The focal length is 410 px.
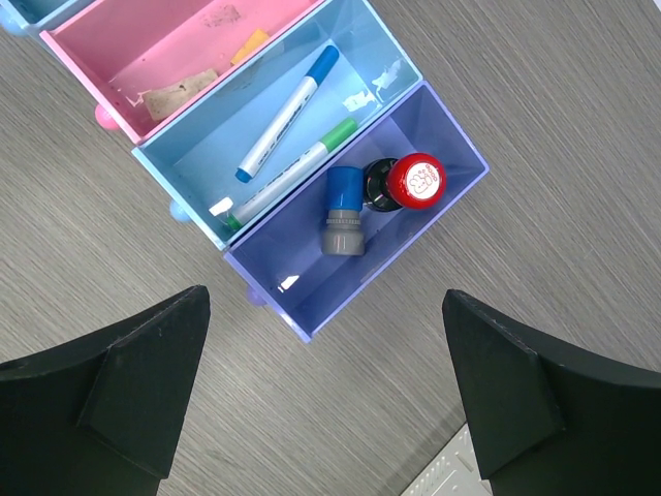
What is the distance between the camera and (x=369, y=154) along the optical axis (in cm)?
32.1

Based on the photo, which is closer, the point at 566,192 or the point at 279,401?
the point at 279,401

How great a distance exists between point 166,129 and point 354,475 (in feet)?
0.991

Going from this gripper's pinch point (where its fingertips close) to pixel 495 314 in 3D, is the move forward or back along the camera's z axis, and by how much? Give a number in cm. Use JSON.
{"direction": "back", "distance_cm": 3.7}

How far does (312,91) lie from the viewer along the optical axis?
302 millimetres

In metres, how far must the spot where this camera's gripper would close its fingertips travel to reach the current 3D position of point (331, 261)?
0.171

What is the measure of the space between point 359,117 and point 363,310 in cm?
15.4

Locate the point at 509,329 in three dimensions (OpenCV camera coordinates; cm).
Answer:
(4.5, 2.1, 10.2)

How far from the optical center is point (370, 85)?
314 millimetres

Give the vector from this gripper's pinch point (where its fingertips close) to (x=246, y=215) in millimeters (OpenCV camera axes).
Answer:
(-60, -41, 145)

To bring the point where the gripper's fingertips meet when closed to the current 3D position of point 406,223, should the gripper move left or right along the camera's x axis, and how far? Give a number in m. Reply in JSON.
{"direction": "right", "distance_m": 0.056}

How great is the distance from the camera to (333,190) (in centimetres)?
29.5

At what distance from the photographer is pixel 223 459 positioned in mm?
315

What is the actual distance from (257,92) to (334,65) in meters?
0.064

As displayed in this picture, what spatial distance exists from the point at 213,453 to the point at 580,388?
312mm

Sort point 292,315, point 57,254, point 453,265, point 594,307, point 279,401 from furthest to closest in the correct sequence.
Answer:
1. point 594,307
2. point 453,265
3. point 279,401
4. point 57,254
5. point 292,315

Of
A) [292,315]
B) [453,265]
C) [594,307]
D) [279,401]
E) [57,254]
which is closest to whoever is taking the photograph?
[292,315]

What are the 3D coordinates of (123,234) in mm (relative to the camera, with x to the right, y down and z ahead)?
(-152, -10, 293)

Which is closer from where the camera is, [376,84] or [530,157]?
[376,84]

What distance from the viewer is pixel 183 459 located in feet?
1.014

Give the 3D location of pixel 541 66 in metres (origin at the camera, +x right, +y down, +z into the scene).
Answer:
(0.184, -0.159, 0.352)

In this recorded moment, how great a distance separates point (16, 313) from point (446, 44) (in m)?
0.388

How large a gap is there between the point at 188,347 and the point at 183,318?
1.1 cm

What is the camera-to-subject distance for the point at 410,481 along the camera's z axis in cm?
34.7

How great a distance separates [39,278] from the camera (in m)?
0.284

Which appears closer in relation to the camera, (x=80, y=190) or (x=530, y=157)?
(x=80, y=190)

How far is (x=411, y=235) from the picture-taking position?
0.866 ft
